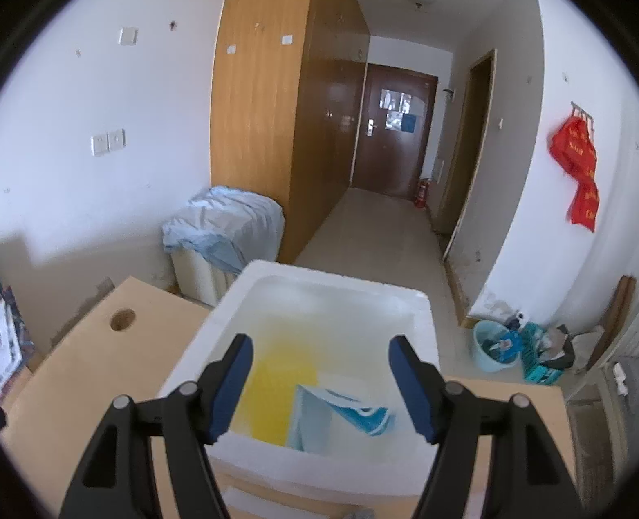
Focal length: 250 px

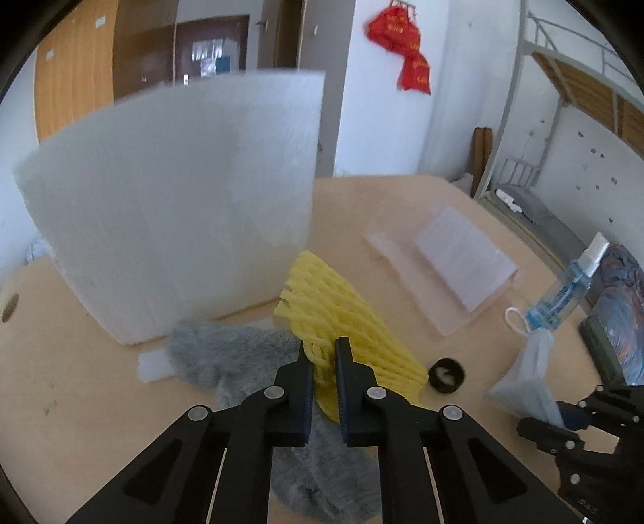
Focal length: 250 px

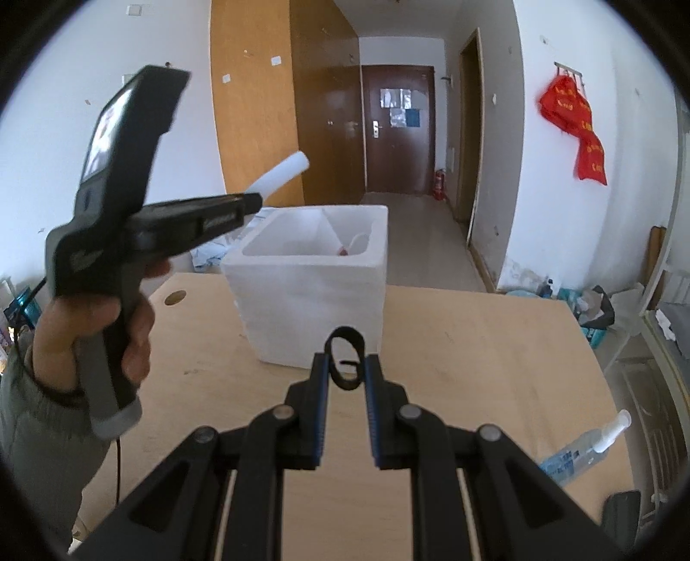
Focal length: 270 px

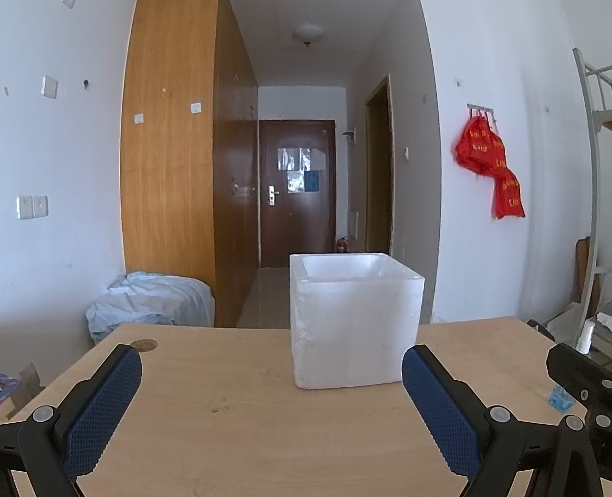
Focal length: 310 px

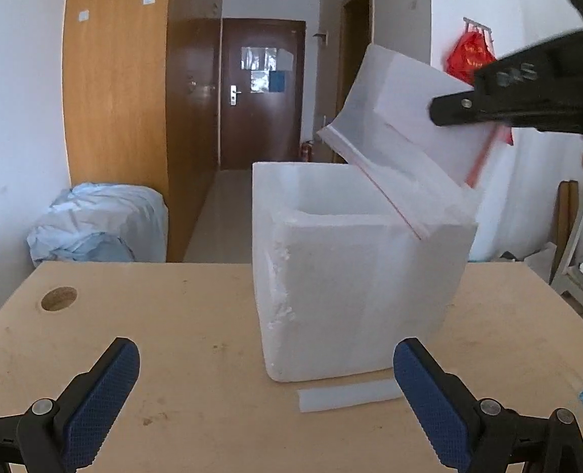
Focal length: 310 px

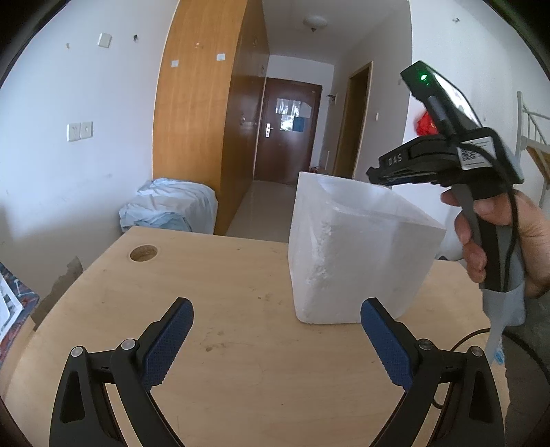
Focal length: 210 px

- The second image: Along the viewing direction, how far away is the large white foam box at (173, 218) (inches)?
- approx. 4.5 inches
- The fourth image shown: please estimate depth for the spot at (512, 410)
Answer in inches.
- approx. 12.4 inches
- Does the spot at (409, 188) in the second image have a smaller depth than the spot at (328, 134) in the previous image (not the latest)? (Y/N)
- N
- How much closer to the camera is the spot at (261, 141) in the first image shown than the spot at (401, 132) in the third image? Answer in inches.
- 73.2 inches
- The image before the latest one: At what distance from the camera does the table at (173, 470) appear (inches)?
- approx. 6.7 inches
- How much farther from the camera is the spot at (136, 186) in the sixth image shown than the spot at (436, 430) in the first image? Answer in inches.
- 46.2 inches
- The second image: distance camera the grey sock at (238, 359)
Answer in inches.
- approx. 6.3 inches
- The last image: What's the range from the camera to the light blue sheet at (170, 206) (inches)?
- approx. 43.7 inches
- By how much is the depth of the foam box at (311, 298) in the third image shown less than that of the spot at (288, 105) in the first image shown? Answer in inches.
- 35.9 inches
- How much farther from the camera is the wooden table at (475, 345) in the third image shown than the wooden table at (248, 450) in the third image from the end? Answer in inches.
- 2.6 inches
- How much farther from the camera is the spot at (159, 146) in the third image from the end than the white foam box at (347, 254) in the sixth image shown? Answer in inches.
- 53.4 inches
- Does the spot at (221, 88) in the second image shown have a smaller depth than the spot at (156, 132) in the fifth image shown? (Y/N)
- Y
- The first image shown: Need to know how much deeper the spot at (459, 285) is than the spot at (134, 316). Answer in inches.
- approx. 50.2 inches
